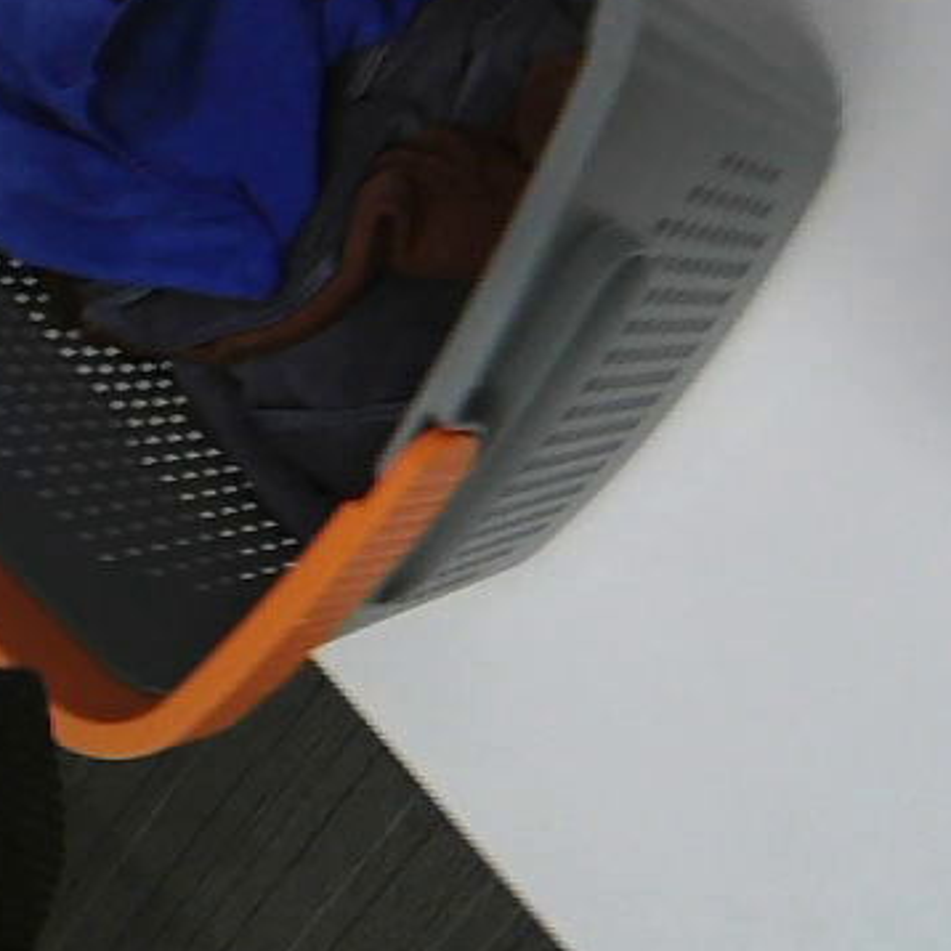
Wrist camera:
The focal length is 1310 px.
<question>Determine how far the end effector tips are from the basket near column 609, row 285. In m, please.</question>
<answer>about 0.213 meters</answer>
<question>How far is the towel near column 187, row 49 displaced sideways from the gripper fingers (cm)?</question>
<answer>11.5 centimeters left</answer>
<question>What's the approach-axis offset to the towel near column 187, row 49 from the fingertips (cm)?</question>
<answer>about 35.2 centimeters</answer>
